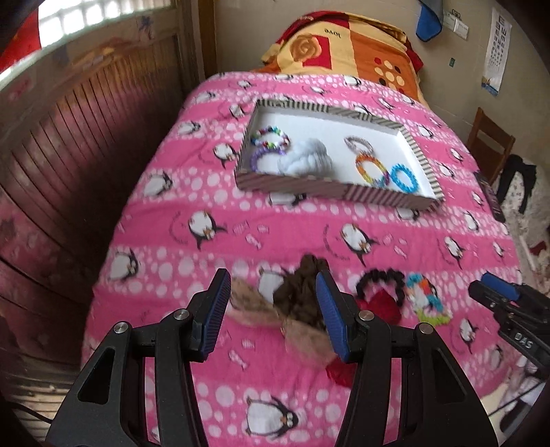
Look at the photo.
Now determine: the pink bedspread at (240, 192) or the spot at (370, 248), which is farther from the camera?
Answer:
pink bedspread at (240, 192)
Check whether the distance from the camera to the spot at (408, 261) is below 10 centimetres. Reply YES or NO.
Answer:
NO
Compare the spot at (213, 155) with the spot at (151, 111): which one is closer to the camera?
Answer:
spot at (213, 155)
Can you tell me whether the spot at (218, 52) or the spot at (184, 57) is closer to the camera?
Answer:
spot at (184, 57)
